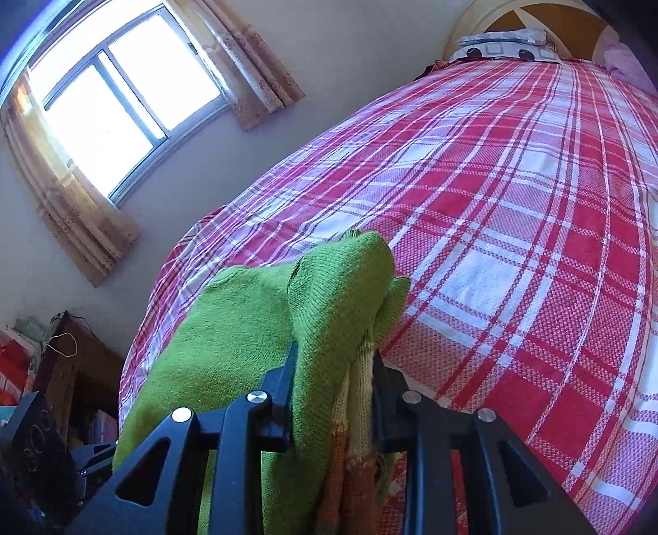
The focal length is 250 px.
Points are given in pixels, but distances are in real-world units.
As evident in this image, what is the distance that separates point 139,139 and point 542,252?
1582mm

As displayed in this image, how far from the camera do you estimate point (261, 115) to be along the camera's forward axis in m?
1.067

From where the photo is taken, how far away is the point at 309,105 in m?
1.196

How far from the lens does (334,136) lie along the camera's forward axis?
48.8 cm

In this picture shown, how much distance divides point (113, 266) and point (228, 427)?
56.28 inches

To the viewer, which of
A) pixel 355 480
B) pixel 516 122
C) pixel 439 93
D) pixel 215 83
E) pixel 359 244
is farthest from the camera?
pixel 215 83

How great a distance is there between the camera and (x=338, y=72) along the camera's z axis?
3.869ft

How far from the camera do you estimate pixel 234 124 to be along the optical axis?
1.080m

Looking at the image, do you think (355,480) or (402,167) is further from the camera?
(402,167)

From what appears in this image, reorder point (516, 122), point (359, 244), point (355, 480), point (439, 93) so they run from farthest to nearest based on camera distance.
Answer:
point (439, 93) > point (516, 122) > point (359, 244) > point (355, 480)

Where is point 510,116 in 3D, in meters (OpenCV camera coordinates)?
(0.250, -0.231, 0.226)

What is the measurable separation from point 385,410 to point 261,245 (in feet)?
0.849

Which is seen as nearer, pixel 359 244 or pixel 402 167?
pixel 359 244

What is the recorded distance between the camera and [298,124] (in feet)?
4.001

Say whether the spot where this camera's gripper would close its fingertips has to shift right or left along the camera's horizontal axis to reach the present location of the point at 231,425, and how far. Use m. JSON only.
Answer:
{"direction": "left", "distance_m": 0.030}

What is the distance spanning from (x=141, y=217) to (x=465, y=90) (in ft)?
4.709

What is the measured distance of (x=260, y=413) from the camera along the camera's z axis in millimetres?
71

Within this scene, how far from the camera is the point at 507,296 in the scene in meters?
0.118

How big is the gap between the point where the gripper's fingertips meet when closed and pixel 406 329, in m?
0.045

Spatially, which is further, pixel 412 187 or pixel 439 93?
pixel 439 93

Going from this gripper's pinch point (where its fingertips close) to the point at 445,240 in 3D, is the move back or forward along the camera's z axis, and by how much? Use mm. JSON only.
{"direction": "forward", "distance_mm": 36}

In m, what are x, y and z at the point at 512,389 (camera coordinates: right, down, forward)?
(0.086, 0.051, 0.088)

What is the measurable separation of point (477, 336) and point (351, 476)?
93 mm

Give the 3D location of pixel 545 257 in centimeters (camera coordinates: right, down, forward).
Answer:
(13.4, -1.6, 11.5)

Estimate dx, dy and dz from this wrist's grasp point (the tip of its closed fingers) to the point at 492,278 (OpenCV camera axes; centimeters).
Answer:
(9.6, -3.9, 0.0)

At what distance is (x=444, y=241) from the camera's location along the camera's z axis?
165mm

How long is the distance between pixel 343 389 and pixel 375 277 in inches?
1.93
